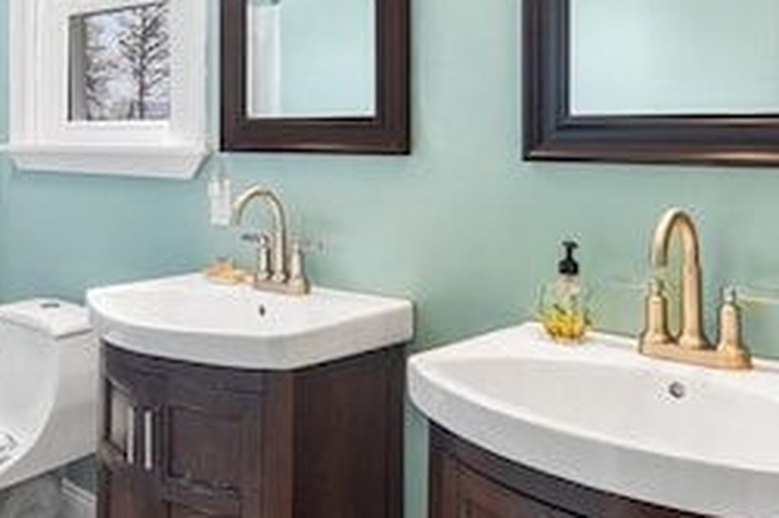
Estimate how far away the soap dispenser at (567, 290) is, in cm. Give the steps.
Opposite edges: (565, 239), (565, 342)
True size ≈ 17.8 cm
Apparent size = 342 - 239 = 103 px
Focal length ≈ 890 px
Depth = focal length · true size / apparent size = 890 · 17.8 / 103 = 153.8 cm
